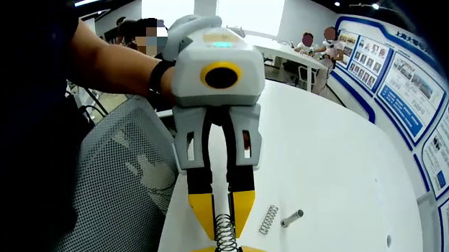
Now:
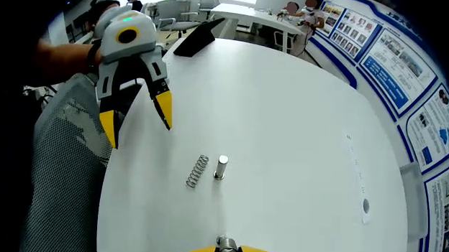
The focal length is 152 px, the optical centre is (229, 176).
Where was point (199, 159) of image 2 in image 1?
[270, 209]
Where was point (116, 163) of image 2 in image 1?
[181, 204]
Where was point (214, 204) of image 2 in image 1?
[282, 248]
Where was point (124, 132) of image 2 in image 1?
hidden
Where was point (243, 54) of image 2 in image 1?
[286, 99]
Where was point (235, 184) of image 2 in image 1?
[298, 231]
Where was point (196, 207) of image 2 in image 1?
[267, 251]
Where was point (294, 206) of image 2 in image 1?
[339, 246]
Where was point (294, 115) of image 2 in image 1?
[336, 164]
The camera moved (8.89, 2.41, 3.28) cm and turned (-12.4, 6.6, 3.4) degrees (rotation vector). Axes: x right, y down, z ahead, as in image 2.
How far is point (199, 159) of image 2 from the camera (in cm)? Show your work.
Same point in image 1: (270, 209)
Lens distortion: small
With the camera's turn undone = (270, 209) rotated by (12.4, -6.6, -3.4) degrees = (252, 173)
Disparity in x = 252 - 199 = 53 px
Pixels from centre = 252 - 229 = 23 px
Depth = (focal length * move right - pixels from centre * move ahead) / disparity = (152 * 8.89 - 23 * 3.28) / 53 = (1351.28 - 75.44) / 53 = 1275.84 / 53 = 24.1 cm
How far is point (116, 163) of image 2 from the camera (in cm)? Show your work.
Same point in image 1: (181, 204)
Lens distortion: too large to triangulate
Depth by eye ≈ 21.5 cm
